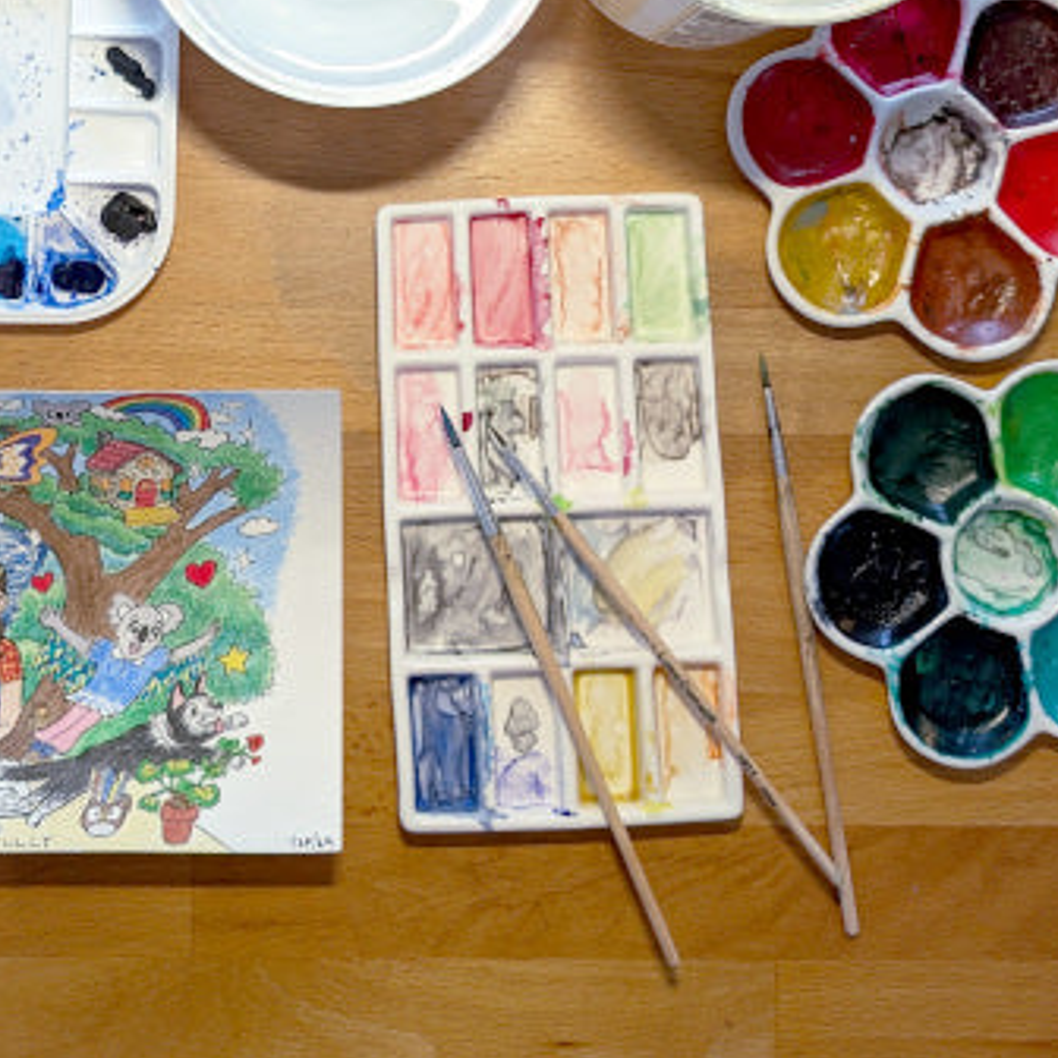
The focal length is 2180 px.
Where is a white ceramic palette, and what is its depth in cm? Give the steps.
Pixel: (618, 467)
Endpoints: (543, 203), (562, 826)
Apparent size = √((562 - 543)² + (826 - 203)²) = 623 px
Physical size ≈ 19.4 cm
Depth = focal length · physical size / apparent size = 2180 · 19.4 / 623 = 67.9 cm
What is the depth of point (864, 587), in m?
0.677
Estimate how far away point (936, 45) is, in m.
0.685
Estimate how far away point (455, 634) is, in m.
0.676
